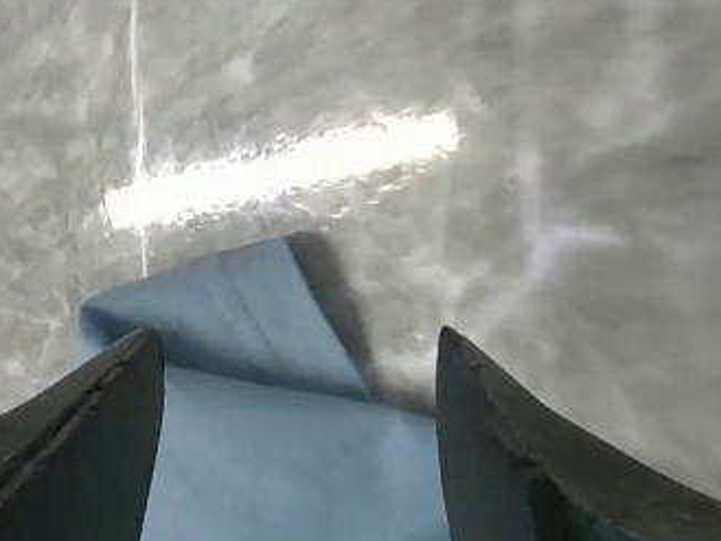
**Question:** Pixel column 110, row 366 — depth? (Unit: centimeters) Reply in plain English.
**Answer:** Relative to the camera, pixel column 110, row 366 sits at a depth of 12.1 centimeters.

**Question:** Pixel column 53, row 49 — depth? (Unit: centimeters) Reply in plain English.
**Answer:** Relative to the camera, pixel column 53, row 49 sits at a depth of 25.7 centimeters.

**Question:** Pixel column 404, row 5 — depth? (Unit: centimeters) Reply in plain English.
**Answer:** Relative to the camera, pixel column 404, row 5 sits at a depth of 21.7 centimeters.

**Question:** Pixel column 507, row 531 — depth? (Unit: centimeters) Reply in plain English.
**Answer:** Relative to the camera, pixel column 507, row 531 sits at a depth of 9.0 centimeters.

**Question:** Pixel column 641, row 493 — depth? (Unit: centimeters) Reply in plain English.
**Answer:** Relative to the camera, pixel column 641, row 493 sits at a depth of 8.0 centimeters.

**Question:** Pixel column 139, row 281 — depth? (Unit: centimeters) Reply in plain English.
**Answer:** Relative to the camera, pixel column 139, row 281 sits at a depth of 26.3 centimeters.

